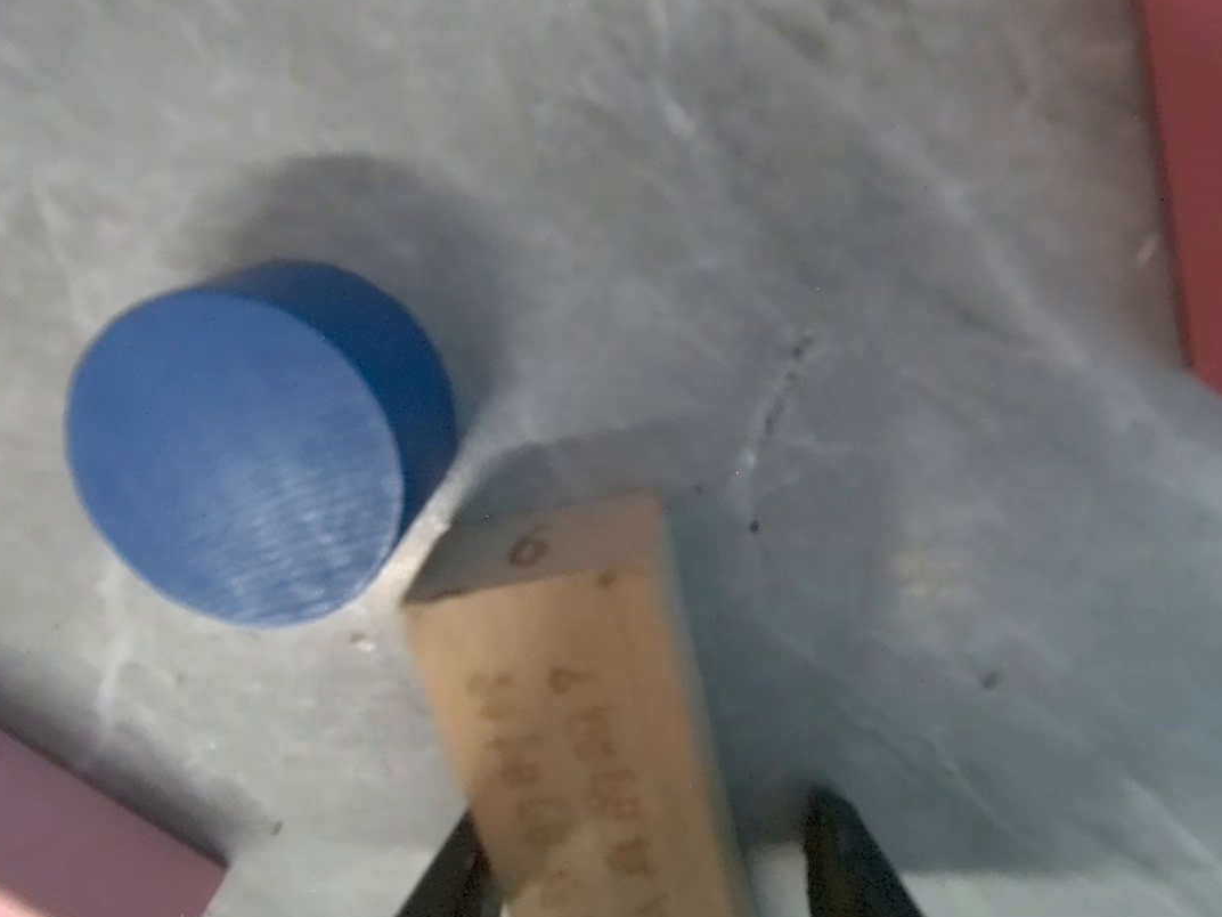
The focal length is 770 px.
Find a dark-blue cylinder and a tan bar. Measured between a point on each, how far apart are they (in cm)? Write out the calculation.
Dark-blue cylinder: pixel (249, 449), depth: about 6.6 cm
Tan bar: pixel (593, 723), depth: about 7.4 cm
Offset across the image: about 3.8 cm
Depth offset = 7.4 - 6.6 = 0.8 cm
Total distance = sqrt(offset across the image^2 + depth offset^2) = sqrt(3.8^2 + 0.8^2) = 3.9 cm
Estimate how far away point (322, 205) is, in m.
0.07
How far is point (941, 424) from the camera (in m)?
0.08
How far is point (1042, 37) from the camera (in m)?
0.07
